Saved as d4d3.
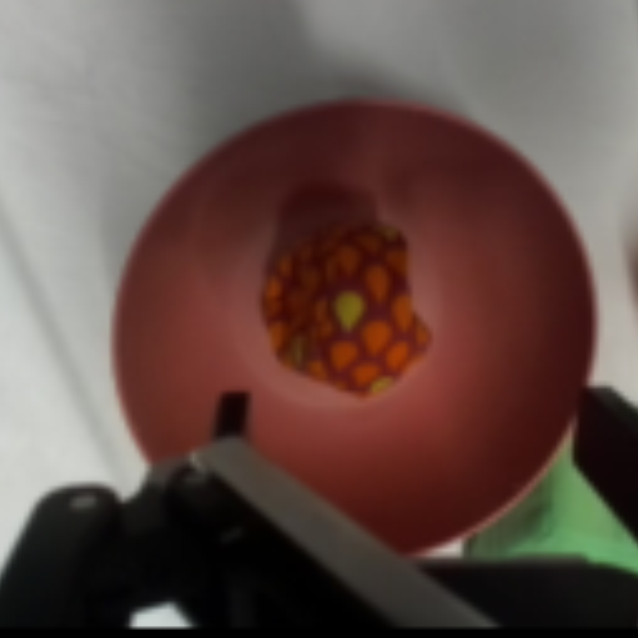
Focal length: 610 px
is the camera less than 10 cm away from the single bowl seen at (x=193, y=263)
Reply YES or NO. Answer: NO
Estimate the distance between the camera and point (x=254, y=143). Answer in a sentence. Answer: It's roughly 20.5 cm from the lens.
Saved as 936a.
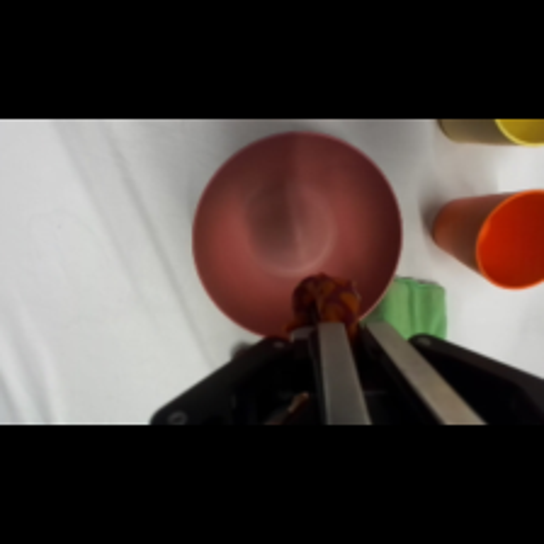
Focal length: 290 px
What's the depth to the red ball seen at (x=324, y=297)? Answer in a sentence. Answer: I'd estimate 13.5 cm.
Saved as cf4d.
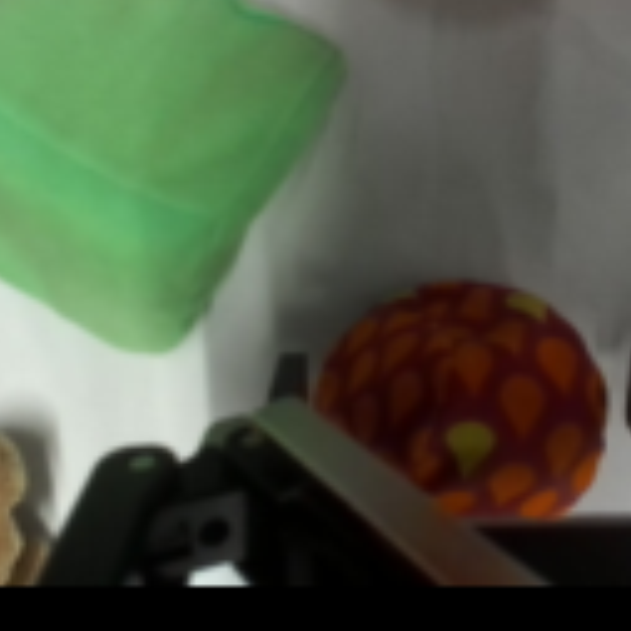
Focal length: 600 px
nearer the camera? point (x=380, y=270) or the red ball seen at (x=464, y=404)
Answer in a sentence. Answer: It's the red ball seen at (x=464, y=404).
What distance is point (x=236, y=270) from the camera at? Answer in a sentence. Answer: It's about 18.0 cm away.
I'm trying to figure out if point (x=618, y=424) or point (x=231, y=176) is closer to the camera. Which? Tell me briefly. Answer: Point (x=231, y=176).
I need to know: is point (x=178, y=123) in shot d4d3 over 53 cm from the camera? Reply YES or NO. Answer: NO
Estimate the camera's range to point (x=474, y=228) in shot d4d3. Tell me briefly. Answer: Estimated at 25.3 cm.
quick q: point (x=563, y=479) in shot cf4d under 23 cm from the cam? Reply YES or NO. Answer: YES
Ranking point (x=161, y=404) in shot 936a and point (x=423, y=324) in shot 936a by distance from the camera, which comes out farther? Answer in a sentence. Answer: I think point (x=161, y=404) in shot 936a.
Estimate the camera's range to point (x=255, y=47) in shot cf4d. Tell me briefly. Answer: Close to 14.4 cm.
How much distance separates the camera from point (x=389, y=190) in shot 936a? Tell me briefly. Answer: 23.5 cm from the camera.
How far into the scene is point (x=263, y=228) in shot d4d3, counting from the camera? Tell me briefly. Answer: 26.2 cm or so.
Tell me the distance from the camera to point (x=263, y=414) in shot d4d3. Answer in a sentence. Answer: I'd estimate 27.9 cm.
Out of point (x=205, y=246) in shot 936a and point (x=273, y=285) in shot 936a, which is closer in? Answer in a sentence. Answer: That would be point (x=205, y=246) in shot 936a.
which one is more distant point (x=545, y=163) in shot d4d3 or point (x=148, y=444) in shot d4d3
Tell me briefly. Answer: Point (x=545, y=163) in shot d4d3, by depth.
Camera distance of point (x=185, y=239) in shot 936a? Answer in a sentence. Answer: That's 30.2 cm.
